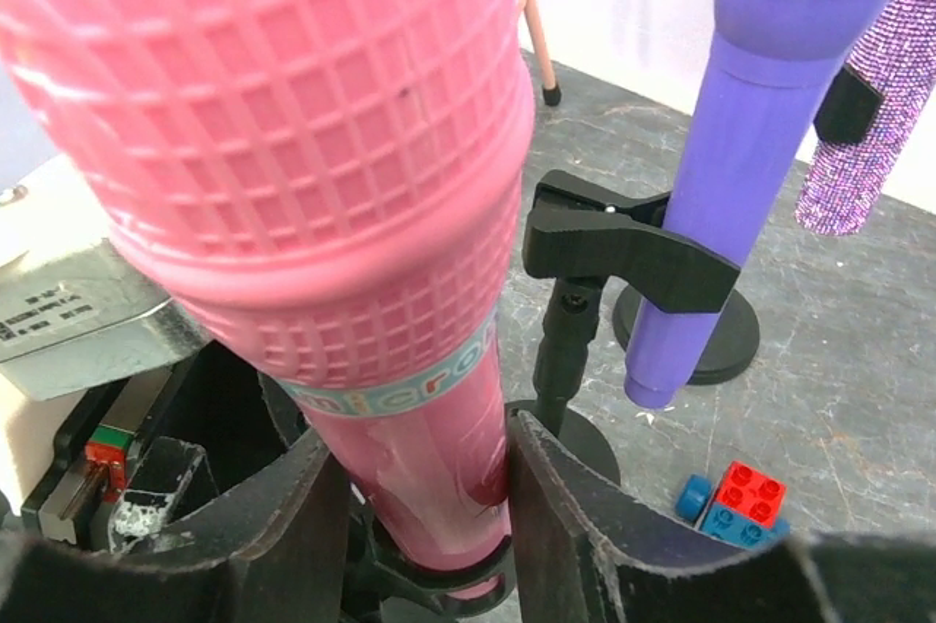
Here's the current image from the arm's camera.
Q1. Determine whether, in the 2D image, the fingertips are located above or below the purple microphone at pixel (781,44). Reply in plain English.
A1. In the 2D image, the fingertips are below the purple microphone at pixel (781,44).

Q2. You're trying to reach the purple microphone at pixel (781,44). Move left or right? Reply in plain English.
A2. The purple microphone at pixel (781,44) is positioned to the gripper's right.

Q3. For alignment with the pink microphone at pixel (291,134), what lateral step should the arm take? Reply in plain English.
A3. The arm's lateral step to align the jaws with the pink microphone at pixel (291,134) is 0.9 cm to the left.

